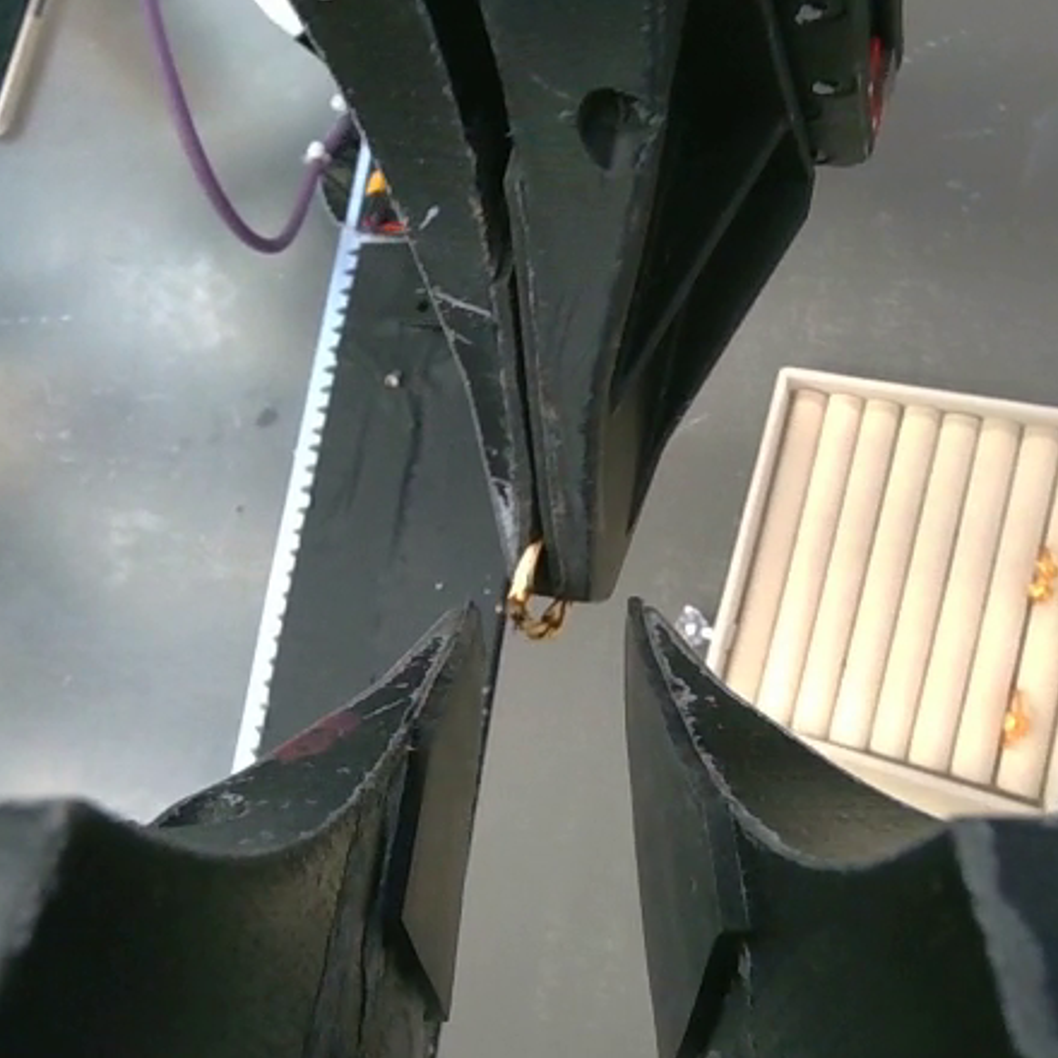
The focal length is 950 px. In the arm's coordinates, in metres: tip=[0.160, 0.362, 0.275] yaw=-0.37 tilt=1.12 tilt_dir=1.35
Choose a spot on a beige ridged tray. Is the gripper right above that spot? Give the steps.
Beige ridged tray: pixel (922, 561)
Going straight down, the gripper lands at: (553, 631)
Offset right in the picture ≈ 0.073 m
Offset up in the picture ≈ 0.048 m
Picture right, in the arm's axes = (cos(yaw), sin(yaw)) = (cos(-0.37), sin(-0.37)) = (0.932, -0.362)
Picture up, in the arm's axes = (-sin(yaw), cos(yaw)) = (0.362, 0.932)
Move = offset right × picture right + offset up × picture up = 0.073 × (0.932, -0.362) + 0.048 × (0.362, 0.932) = (0.085, 0.018) m
Goal = tip + move = (0.160, 0.362) + (0.085, 0.018) = (0.245, 0.380) m
Distance to move = √(0.085² + 0.018²) = 0.087 m
Lined up (within 0.02 m)? 0.087 ≥ 0.02, so no
